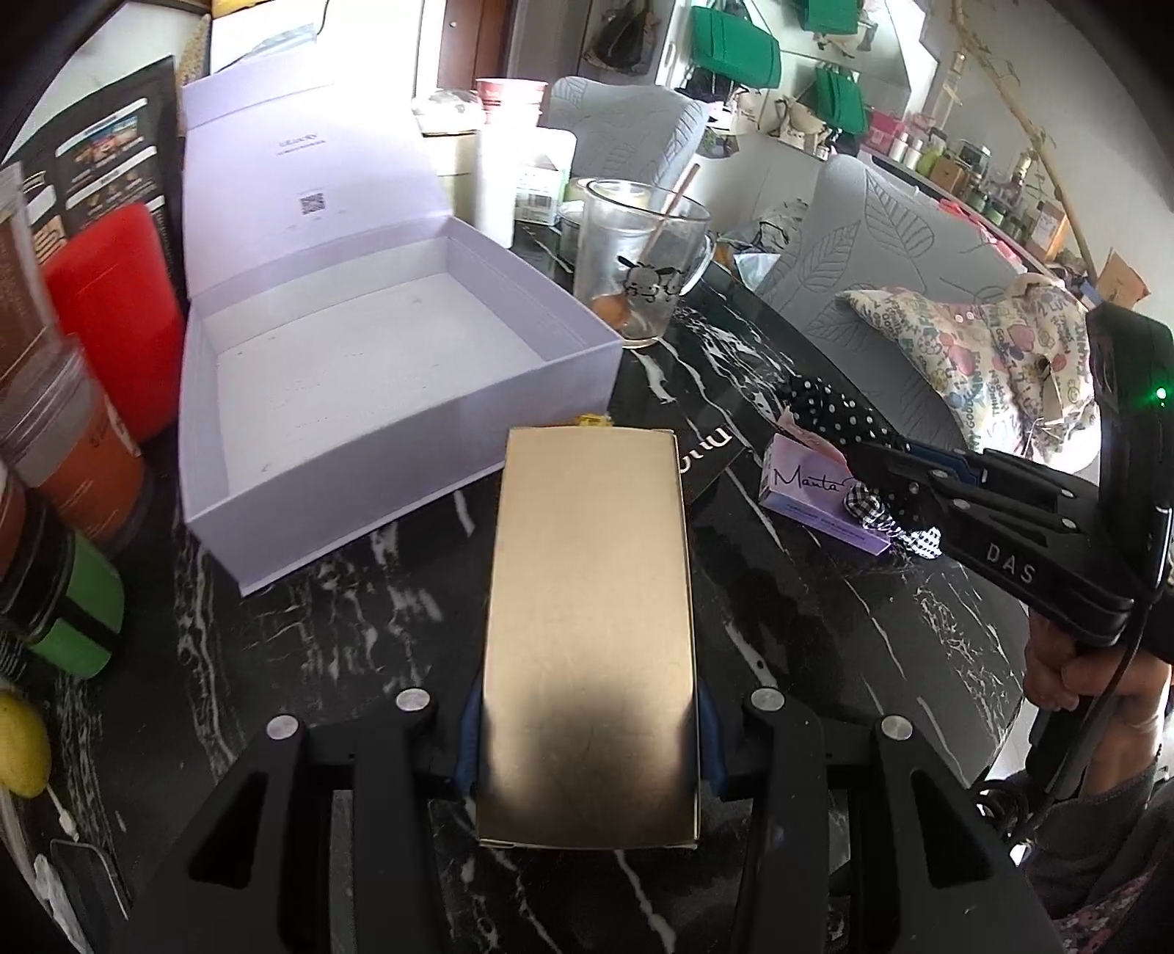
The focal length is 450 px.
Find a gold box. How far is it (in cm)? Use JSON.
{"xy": [588, 713], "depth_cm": 8.3}
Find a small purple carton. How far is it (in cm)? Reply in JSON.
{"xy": [805, 485], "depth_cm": 24.1}
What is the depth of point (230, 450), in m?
0.206
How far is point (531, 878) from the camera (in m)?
0.123
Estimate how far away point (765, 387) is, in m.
0.322
